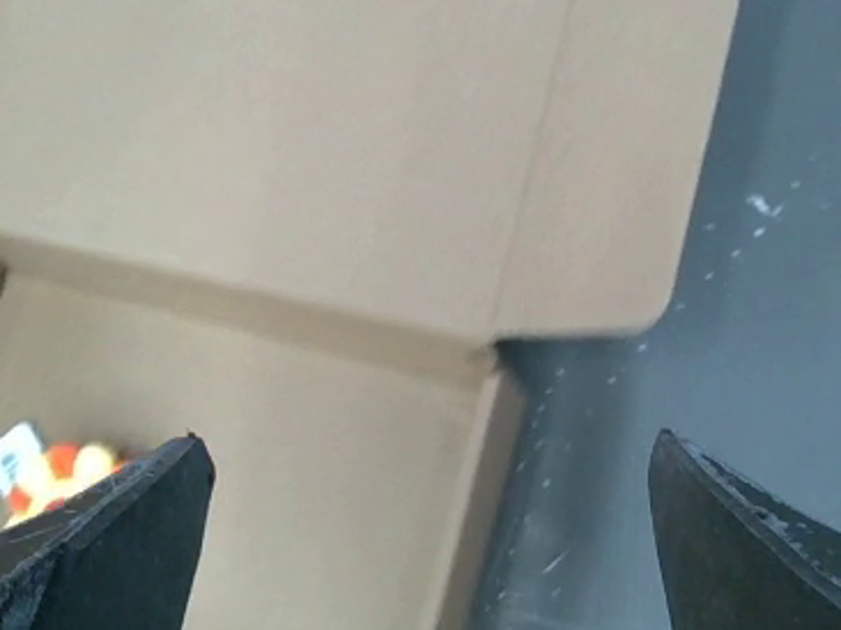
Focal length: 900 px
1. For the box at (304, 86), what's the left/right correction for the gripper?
48 mm to the left
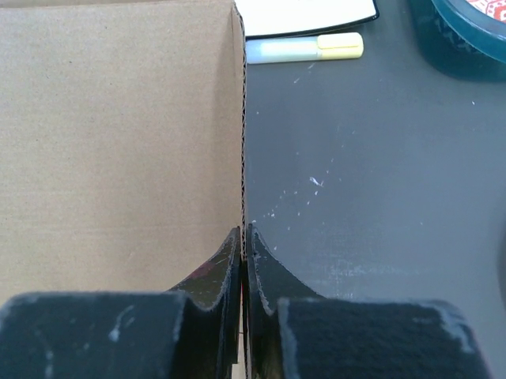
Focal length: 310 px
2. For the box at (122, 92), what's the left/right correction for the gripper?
79 mm to the left
